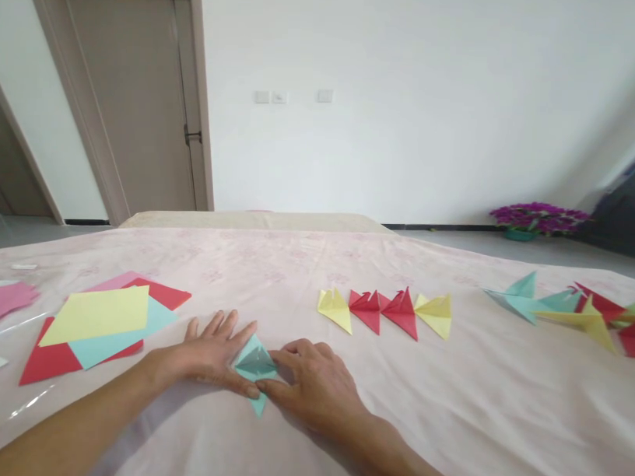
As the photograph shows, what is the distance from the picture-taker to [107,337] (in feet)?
1.00

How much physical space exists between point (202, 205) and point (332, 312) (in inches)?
79.18

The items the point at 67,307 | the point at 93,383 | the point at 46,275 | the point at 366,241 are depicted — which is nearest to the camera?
the point at 93,383

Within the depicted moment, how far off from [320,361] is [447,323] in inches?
11.45

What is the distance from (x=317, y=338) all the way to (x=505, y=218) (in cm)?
258.0

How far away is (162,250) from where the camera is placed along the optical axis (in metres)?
0.59

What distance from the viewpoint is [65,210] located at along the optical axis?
152.6 cm

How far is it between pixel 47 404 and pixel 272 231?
0.72 meters

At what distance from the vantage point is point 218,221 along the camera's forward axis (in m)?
0.88

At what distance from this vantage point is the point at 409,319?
1.639ft

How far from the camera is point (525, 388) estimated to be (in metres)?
0.41

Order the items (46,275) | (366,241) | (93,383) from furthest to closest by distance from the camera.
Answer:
(366,241) > (46,275) > (93,383)

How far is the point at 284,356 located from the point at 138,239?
62.8cm

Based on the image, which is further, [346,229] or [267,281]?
[346,229]

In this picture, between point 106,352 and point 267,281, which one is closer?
point 106,352

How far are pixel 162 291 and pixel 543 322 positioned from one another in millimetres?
734

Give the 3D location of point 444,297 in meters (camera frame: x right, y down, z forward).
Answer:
(0.215, 0.143, 0.516)

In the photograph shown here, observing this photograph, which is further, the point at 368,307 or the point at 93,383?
the point at 368,307

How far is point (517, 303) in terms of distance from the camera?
0.60m

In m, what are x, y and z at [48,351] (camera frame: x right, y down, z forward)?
(-0.390, 0.225, 0.259)

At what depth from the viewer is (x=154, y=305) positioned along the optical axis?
0.39 meters

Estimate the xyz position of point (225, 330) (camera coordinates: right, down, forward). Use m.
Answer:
(-0.145, 0.198, 0.362)

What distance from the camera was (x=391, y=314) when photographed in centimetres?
50.6
